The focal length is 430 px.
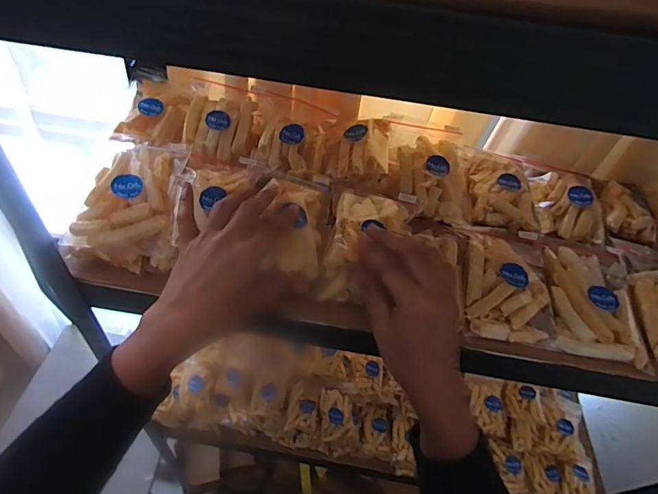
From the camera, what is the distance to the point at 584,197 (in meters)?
0.552

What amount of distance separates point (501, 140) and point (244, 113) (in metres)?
0.395

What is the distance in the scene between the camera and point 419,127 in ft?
1.842

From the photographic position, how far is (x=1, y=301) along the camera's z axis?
103.9cm

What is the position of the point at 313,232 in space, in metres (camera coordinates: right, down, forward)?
(-0.017, -0.014, 0.426)

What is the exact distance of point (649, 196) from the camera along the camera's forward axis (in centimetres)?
58.7

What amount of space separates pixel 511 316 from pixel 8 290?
116.9cm

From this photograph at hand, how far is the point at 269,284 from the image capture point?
0.377 meters

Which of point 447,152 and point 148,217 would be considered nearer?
point 148,217

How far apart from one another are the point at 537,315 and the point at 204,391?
1.937 ft

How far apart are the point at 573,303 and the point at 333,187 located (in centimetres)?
27.0

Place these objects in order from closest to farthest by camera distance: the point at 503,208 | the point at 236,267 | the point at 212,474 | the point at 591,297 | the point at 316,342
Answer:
1. the point at 236,267
2. the point at 591,297
3. the point at 503,208
4. the point at 316,342
5. the point at 212,474

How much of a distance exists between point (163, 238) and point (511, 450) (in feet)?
2.462

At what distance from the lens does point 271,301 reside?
38.8 centimetres

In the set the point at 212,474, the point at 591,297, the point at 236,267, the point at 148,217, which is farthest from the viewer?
the point at 212,474

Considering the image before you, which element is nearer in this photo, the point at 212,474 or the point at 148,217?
the point at 148,217

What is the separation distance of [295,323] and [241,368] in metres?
0.131

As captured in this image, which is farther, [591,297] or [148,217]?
[591,297]

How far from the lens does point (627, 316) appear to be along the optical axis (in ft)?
1.494

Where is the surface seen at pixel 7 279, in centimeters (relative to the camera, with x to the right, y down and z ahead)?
(-82.2, 8.3, 102.1)

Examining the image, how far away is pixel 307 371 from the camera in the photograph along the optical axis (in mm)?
793

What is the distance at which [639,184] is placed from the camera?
60.7 centimetres

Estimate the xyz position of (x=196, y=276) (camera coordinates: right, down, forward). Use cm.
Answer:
(-10.7, 2.3, 33.6)
